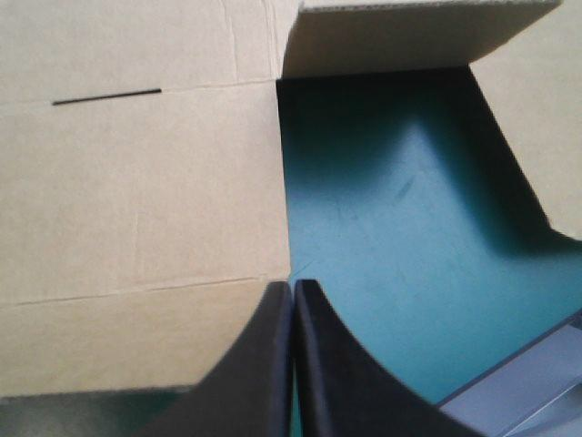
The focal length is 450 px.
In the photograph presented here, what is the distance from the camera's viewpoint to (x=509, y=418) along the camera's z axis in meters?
0.22

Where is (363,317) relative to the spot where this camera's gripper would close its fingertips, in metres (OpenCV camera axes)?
(0.038, 0.032, 0.115)

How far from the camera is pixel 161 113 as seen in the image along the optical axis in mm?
247

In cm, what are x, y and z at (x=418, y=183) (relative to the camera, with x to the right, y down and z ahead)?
(7.5, -0.7, 25.7)

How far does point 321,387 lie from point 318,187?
0.18 metres

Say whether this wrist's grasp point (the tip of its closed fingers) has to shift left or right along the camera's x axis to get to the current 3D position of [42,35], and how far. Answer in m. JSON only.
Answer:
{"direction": "left", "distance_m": 0.140}

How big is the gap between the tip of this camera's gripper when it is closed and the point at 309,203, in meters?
0.13

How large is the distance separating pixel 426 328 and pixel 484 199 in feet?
0.26

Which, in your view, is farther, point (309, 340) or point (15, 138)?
point (15, 138)

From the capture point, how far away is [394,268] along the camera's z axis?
0.24 metres

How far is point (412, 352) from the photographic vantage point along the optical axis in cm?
23.2

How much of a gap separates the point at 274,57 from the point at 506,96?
0.14 meters

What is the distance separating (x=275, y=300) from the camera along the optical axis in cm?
10.3

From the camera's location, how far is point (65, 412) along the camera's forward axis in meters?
0.21

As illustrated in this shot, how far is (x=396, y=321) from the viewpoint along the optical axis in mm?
236

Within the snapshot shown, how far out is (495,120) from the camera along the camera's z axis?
270mm

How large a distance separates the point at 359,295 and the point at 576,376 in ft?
0.38

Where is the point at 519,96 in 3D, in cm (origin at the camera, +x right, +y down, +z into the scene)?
(13.9, -5.9, 27.2)

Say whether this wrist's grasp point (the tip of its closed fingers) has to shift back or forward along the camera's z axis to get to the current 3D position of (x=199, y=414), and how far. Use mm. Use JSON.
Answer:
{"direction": "back", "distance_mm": 57}

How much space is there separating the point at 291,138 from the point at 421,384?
147mm

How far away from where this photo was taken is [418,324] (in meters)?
0.24

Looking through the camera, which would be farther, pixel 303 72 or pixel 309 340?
pixel 303 72

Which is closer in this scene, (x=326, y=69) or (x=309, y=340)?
(x=309, y=340)

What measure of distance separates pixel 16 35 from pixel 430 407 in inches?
11.18

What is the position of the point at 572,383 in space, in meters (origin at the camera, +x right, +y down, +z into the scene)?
(0.144, 0.095, 0.230)
